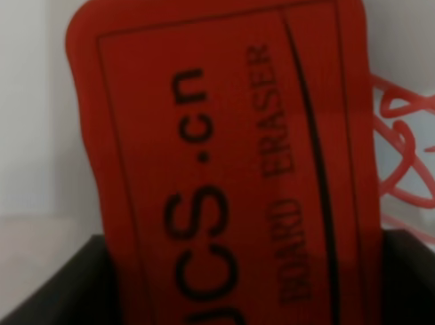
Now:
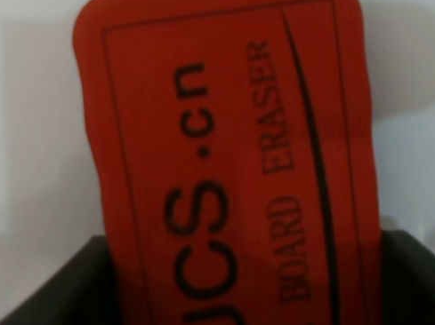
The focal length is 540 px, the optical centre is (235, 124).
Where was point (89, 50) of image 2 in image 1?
moved
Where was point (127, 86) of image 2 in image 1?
moved
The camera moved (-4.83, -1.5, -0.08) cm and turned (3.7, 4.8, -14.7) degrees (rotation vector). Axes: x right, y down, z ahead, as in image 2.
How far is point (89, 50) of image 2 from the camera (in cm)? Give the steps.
In image 1: it moved, so can't triangulate
Depth by eye ≈ 10.1 cm
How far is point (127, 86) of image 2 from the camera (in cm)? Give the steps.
In image 1: it moved, so can't triangulate
Depth by eye ≈ 10.2 cm
